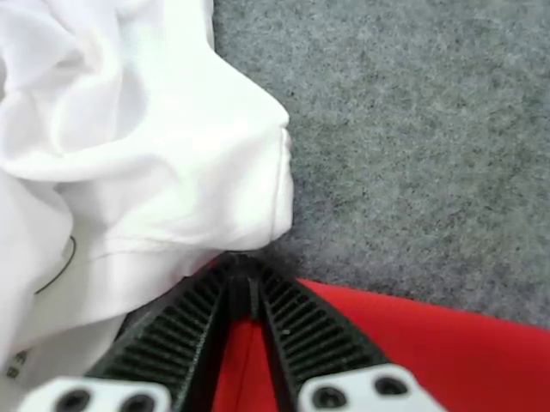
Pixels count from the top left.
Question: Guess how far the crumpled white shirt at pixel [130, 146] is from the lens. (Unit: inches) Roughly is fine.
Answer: Roughly 4 inches

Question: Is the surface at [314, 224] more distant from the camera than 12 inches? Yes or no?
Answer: No

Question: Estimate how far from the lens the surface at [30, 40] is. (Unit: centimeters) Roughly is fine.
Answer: Roughly 10 centimeters

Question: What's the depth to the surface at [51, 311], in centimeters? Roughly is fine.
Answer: Roughly 11 centimeters

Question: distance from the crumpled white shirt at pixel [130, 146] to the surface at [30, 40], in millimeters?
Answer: Roughly 43 millimeters

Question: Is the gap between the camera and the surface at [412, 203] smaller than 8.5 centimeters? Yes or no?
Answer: No

